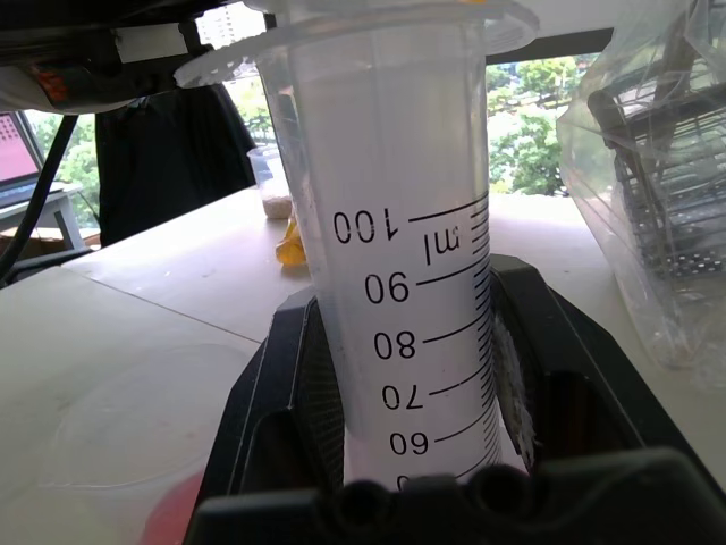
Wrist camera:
How far is the point at (672, 362) located from the point at (292, 277)? Measure in centimeters. Digits only.
Answer:
34.1
Is the point at (236, 132) nearer to the camera than the point at (487, 342), or the other way round?
Answer:
point at (487, 342)
Need depth of the point at (629, 150) from the camera. Measure in centimeters. Digits only.
Answer:
28.7
what is distance between the point at (487, 342) and the point at (314, 334)
Measure in centimeters. Digits only.
Answer:
3.2
Would you say the point at (668, 154) or the point at (314, 334) is farther from the camera?
Answer:
point at (668, 154)
How long would a straight line from the point at (236, 132) to the point at (668, 154) be? Measure in centimeters. Digits only.
Answer:
87.2
I'm checking: the point at (292, 277) further than 90 centimetres from the camera?
Answer:
No
Give the depth of the point at (672, 362) relative to the camera. Measure in centimeters. Digits only.
Answer:
28.6
